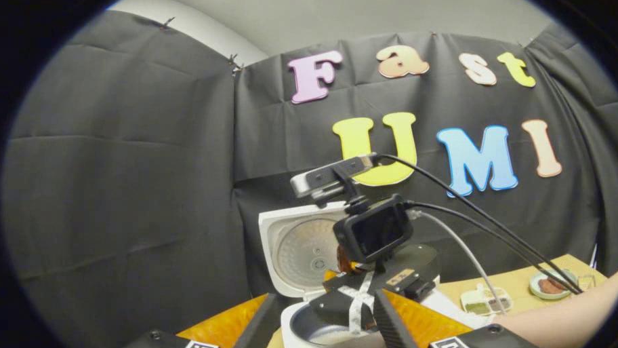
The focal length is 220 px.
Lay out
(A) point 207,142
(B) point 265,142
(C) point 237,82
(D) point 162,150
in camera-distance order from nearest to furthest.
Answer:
1. (D) point 162,150
2. (A) point 207,142
3. (B) point 265,142
4. (C) point 237,82

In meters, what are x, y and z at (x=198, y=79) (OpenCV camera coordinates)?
(-0.606, -0.609, 0.975)

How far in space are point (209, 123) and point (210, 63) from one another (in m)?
0.485

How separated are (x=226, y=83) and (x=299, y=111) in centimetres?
55.4

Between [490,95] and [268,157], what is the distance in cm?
122.4

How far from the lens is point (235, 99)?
1201mm

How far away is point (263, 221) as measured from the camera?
45.2 centimetres

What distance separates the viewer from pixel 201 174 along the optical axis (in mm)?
915

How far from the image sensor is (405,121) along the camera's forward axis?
2.905 feet

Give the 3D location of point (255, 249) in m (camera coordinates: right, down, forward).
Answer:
(-0.281, 0.437, 1.029)

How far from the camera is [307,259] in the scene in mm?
511

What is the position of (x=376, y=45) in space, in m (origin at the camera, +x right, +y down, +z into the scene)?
(0.368, -0.869, 1.008)

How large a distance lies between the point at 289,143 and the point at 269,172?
7.47 inches

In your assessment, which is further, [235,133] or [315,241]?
[235,133]

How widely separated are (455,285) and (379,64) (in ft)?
4.115

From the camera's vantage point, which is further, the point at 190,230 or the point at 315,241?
the point at 190,230

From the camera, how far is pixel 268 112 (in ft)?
3.680

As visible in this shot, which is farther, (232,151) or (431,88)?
(232,151)

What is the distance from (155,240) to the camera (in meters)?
0.631

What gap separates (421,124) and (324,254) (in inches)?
30.11

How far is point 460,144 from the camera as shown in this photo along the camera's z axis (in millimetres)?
789

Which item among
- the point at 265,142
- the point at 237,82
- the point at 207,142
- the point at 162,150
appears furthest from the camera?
the point at 237,82

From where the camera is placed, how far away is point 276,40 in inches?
93.45
